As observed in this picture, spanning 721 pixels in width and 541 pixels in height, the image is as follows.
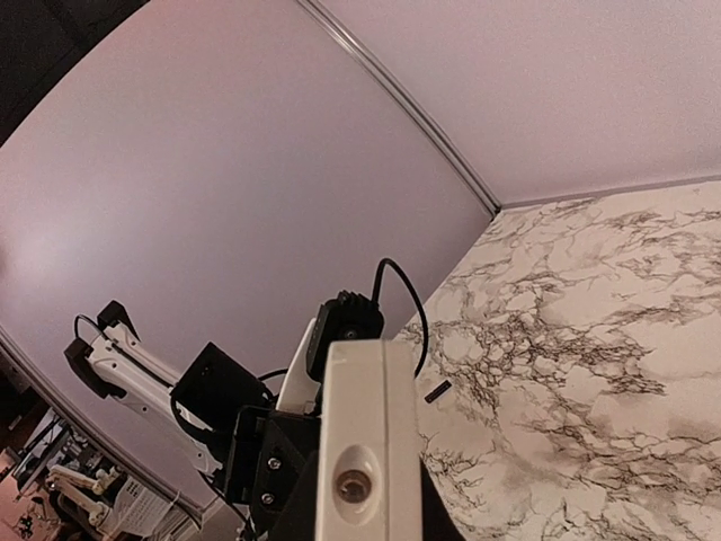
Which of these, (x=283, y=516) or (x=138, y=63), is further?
(x=138, y=63)

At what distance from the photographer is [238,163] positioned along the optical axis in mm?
762

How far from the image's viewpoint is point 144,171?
0.707m

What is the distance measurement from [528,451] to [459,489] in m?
0.088

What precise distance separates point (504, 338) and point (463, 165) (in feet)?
1.674

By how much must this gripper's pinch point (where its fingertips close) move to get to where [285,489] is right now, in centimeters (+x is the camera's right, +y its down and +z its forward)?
(-3.8, 6.8, 9.0)

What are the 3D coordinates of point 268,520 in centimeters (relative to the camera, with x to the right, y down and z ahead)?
(-4.4, 13.4, 17.3)

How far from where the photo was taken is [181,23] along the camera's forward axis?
71.3cm

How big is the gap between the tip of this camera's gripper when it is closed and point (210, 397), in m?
0.210

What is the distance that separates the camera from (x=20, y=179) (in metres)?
0.619

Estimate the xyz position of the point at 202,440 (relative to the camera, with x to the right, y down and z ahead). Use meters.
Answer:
(-0.139, 0.160, 0.320)

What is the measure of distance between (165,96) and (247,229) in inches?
13.76

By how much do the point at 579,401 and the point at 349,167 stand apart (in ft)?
2.143

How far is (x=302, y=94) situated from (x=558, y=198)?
58.2cm

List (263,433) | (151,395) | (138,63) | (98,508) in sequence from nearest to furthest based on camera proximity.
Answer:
(263,433)
(151,395)
(138,63)
(98,508)

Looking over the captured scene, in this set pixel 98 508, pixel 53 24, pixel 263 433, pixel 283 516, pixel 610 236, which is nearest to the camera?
pixel 283 516

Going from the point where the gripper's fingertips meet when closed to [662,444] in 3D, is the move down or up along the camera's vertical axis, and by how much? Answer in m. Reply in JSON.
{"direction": "down", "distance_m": 0.097}

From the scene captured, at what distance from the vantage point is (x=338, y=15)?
78.1 centimetres

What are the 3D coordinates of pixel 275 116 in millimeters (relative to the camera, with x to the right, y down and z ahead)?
(-164, -325, 782)

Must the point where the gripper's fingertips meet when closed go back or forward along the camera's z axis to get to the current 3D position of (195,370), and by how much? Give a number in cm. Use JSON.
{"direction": "forward", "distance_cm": 17.3}

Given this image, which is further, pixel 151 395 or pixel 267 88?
pixel 267 88

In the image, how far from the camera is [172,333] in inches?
28.67

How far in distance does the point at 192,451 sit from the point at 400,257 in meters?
0.583

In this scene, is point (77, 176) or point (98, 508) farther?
point (98, 508)

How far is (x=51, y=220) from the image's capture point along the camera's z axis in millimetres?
647

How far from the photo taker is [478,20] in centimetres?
53.5

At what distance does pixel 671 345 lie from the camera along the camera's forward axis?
0.287m
